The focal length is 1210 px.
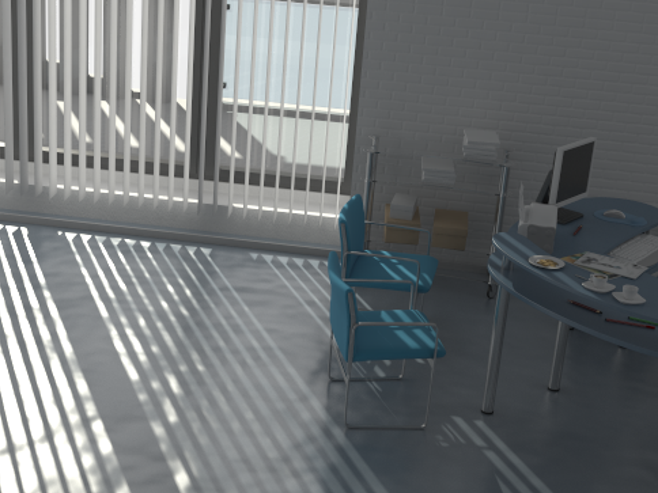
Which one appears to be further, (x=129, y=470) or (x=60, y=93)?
(x=60, y=93)

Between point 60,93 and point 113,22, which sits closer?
point 113,22

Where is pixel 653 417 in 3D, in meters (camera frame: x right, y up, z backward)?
(1.61, -0.85, -6.02)

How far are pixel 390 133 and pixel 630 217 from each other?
5.45 feet

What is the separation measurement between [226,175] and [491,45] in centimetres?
208

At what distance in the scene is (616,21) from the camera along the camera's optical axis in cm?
713

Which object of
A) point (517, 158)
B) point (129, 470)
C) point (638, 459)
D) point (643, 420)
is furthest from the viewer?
point (517, 158)

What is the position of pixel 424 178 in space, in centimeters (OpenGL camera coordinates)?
(57, 40, -718)

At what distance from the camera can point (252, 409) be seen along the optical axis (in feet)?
18.9

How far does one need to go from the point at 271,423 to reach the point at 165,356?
85 centimetres

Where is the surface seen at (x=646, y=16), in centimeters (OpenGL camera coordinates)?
(185, 134, -710)

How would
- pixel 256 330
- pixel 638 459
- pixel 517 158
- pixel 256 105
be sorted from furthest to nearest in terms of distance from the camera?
pixel 256 105, pixel 517 158, pixel 256 330, pixel 638 459

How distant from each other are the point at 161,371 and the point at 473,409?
5.16 feet

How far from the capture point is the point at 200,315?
22.1 feet

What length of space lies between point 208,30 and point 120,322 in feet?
6.75

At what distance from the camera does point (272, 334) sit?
6.58m

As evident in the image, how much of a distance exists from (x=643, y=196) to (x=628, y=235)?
1.28 metres

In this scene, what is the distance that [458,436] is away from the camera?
5675 mm

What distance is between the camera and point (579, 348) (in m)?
6.74

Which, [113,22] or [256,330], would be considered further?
[113,22]

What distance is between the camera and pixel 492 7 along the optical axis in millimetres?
7178

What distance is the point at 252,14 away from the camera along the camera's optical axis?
7.94 meters

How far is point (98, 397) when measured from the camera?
5752 mm
